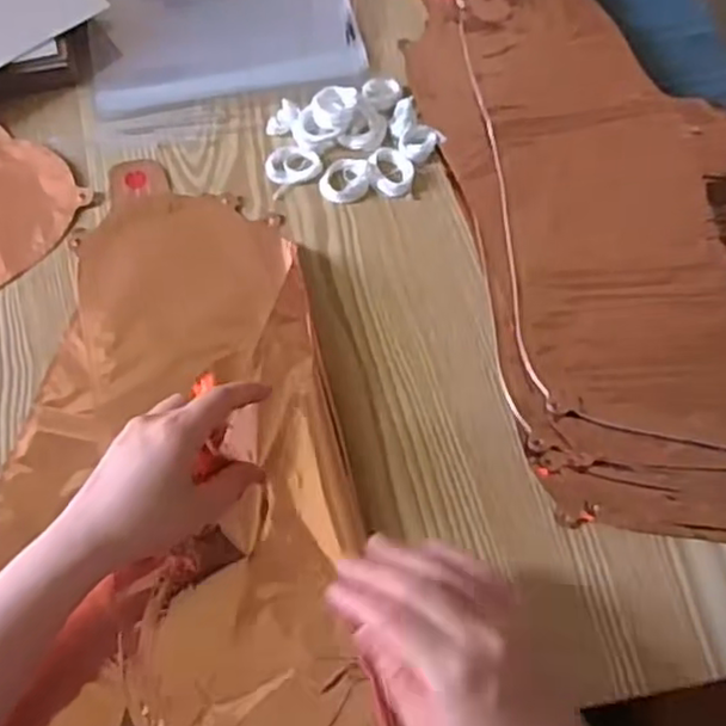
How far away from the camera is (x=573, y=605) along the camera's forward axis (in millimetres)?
429

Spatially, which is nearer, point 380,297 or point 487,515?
point 487,515

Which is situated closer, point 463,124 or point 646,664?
point 646,664

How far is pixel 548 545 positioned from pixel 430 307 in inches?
6.58

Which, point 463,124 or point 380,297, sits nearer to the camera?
point 380,297

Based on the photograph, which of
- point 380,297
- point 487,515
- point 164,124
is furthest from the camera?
point 164,124

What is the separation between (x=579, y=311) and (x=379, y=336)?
12.4 centimetres

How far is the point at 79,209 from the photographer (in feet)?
1.775

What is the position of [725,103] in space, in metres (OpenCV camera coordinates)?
(0.259, -0.184, 0.627)

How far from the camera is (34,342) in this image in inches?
19.34

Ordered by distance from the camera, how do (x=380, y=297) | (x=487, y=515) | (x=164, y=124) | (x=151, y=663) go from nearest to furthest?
(x=151, y=663), (x=487, y=515), (x=380, y=297), (x=164, y=124)

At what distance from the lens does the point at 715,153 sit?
0.592 meters

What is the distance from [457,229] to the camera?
54.7 cm

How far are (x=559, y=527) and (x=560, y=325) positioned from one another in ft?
0.422

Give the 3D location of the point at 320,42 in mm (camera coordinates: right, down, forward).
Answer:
(-35, -240, 622)

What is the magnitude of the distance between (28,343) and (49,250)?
0.075 meters

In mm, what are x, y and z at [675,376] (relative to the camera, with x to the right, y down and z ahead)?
(183, 11, 492)

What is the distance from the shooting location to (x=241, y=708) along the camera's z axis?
38.9cm

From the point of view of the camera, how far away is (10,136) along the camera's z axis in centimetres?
57.0

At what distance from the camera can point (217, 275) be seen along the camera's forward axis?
1.692ft

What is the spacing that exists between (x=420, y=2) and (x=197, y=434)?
412mm

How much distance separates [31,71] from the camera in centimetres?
59.1

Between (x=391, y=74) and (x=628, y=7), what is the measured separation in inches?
7.69
